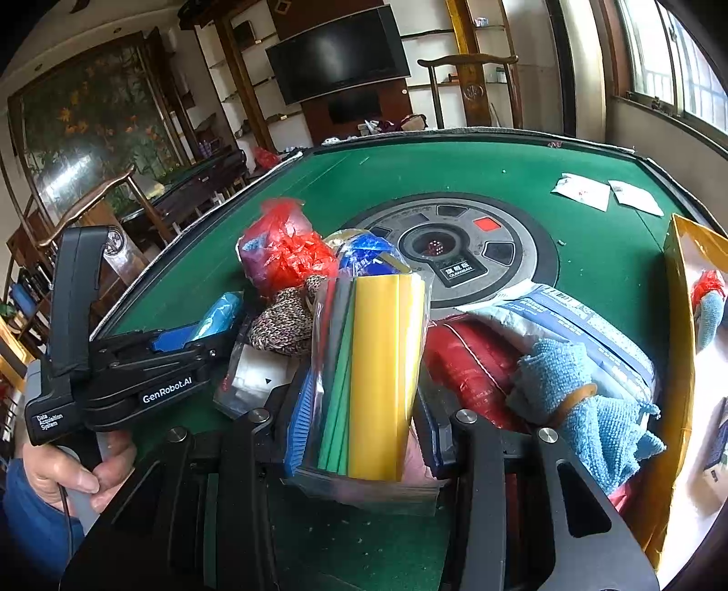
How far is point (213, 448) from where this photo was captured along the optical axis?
2.51 inches

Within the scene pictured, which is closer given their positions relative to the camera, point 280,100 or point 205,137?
point 280,100

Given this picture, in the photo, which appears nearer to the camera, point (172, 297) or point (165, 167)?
point (172, 297)

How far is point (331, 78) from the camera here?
200.5 centimetres

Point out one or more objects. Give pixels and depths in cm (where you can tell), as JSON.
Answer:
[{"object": "blue-and-white packet", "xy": [582, 328]}, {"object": "yellow box", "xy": [680, 318]}, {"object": "blue towel", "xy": [587, 409], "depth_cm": 6.9}, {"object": "red mesh pack", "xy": [469, 368]}]

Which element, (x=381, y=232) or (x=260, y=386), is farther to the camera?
(x=381, y=232)

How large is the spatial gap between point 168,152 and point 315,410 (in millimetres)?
4079

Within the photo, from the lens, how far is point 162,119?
242.7 cm

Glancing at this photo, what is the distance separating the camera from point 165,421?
0.542 feet

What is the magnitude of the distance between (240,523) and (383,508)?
0.06m

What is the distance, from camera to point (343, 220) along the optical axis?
323mm

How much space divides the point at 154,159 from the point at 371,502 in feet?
13.17

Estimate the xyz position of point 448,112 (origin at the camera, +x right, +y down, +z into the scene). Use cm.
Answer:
(76.2, -160.1, 194.7)

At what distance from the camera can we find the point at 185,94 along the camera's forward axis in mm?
2460

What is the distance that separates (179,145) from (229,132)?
2.573 feet

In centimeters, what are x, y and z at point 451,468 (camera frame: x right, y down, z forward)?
(2.5, 4.7, 6.4)

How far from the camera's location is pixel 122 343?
0.15m

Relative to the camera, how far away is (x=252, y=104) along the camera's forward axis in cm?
248.1
